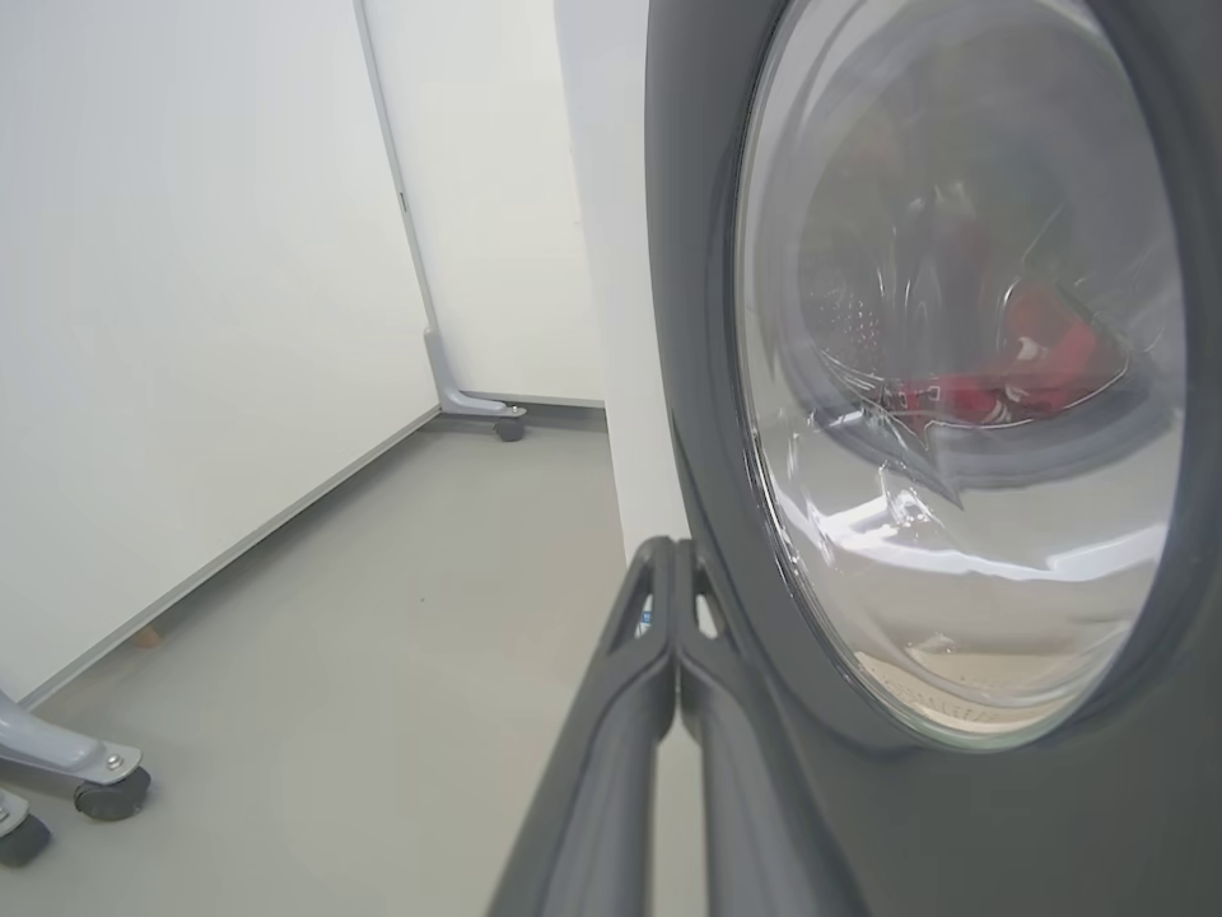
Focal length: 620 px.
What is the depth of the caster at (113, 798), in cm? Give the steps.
Real span ~ 6.2 cm
Opposite edges: (77, 808), (146, 789)
Span in pixels = sqrt((146 - 77)**2 + (808 - 789)**2) = 72 px
Distance = focal length * real span / span in pixels = 620 * 6.2 / 72 = 53.4 cm
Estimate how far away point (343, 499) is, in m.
1.054
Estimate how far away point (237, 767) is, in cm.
60.9
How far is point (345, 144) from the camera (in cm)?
90.3
